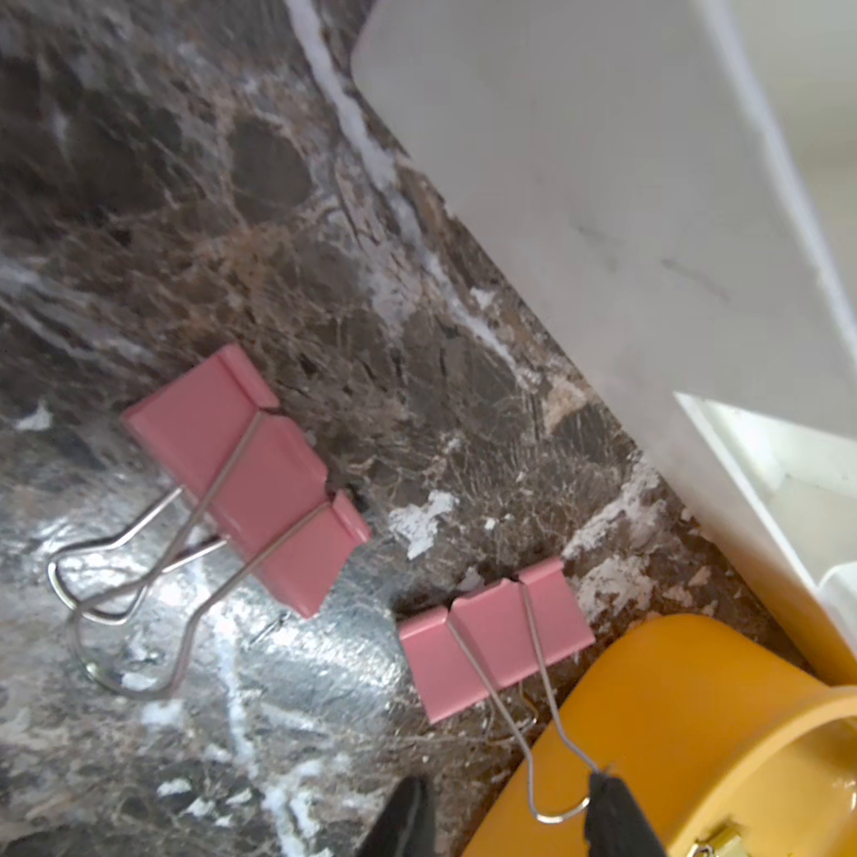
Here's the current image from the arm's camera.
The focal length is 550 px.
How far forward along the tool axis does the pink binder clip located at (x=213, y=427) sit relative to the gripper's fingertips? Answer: approx. 4.0 cm
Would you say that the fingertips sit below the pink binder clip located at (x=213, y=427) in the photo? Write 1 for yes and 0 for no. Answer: 1
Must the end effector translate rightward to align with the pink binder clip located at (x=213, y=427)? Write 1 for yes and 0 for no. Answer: 0
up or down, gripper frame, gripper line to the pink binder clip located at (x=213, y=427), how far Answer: up: 5.0 cm
